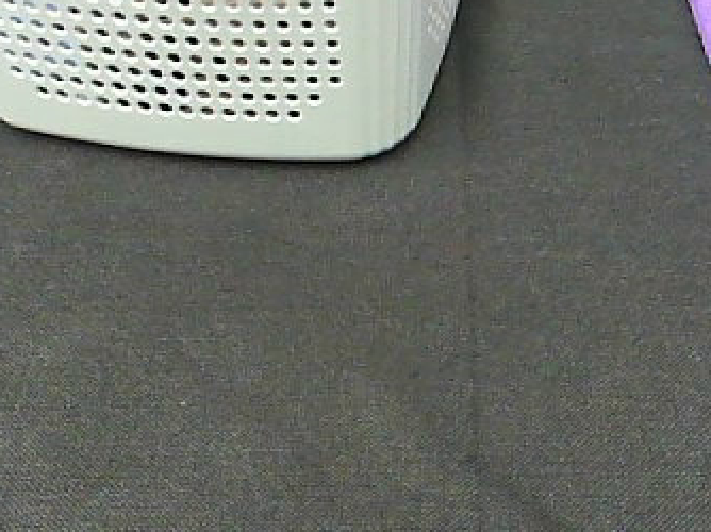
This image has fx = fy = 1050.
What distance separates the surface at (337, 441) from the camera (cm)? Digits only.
41.3
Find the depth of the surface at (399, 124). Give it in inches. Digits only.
20.2
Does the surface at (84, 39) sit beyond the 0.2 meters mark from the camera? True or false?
True
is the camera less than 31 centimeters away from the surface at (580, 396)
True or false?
False
